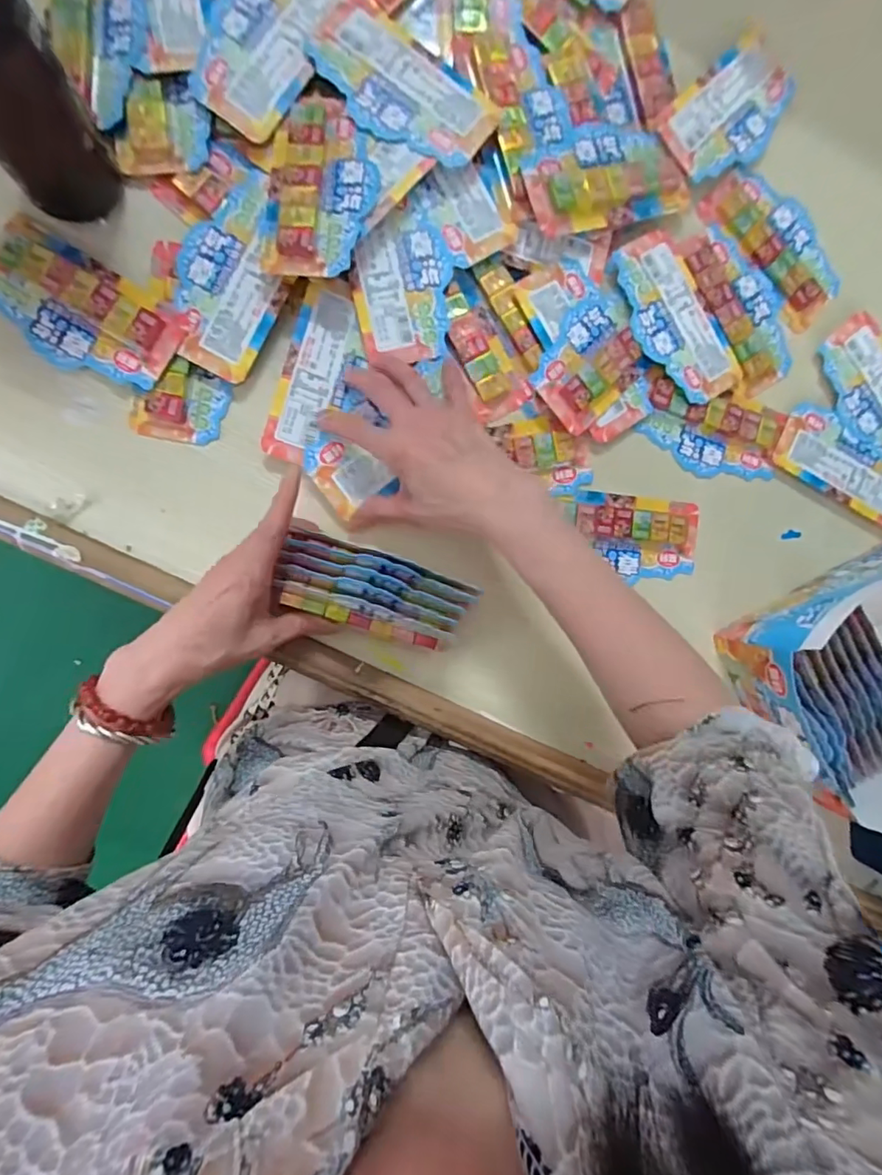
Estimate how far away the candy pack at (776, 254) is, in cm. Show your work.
Endpoints: (723, 177), (826, 304)
Physical size ≈ 14.6 cm
Size in the image = √((826 − 723)² + (304 − 177)²) = 164 px
Focal length ≈ 540 px
Depth = focal length × physical size ÷ size in the image = 540 × 14.6 ÷ 164 = 48.1 cm
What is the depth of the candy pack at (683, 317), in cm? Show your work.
Endpoints: (627, 243), (712, 400)
Physical size ≈ 15.2 cm
Size in the image = √((712 − 627)² + (400 − 243)²) = 179 px
Depth = focal length × physical size ÷ size in the image = 540 × 15.2 ÷ 179 = 45.9 cm
